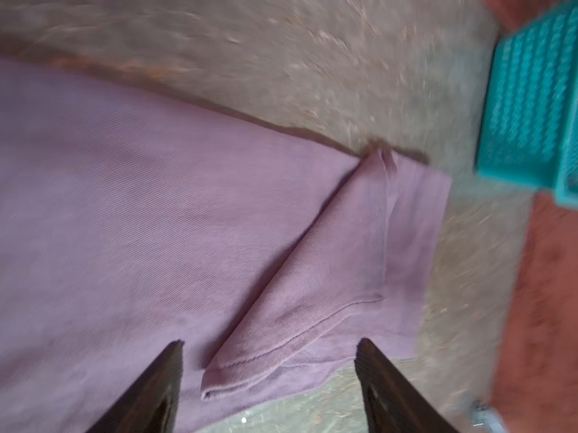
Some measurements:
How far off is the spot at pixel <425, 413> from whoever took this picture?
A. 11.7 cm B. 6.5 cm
B
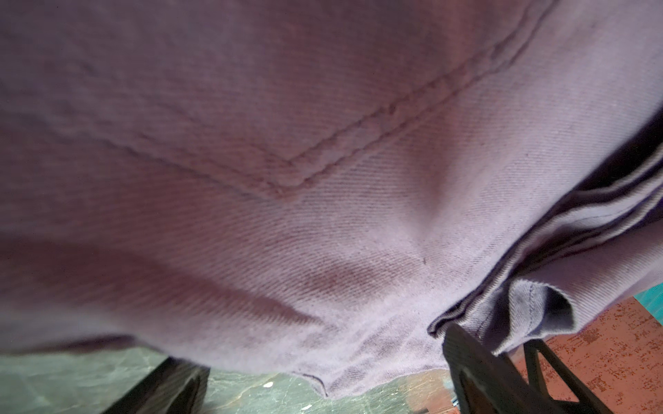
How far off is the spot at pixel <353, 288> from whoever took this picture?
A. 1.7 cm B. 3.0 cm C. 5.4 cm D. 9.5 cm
D
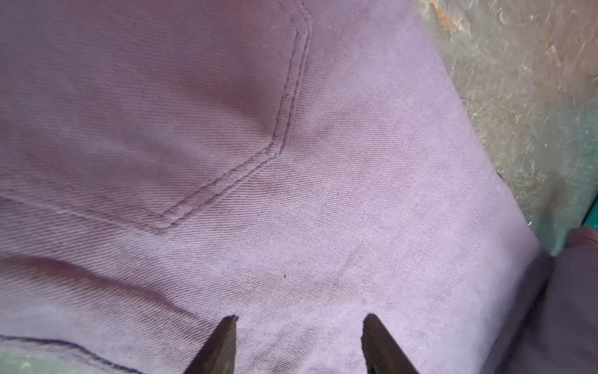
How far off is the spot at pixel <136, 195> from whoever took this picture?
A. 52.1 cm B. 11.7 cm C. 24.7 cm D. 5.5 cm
B
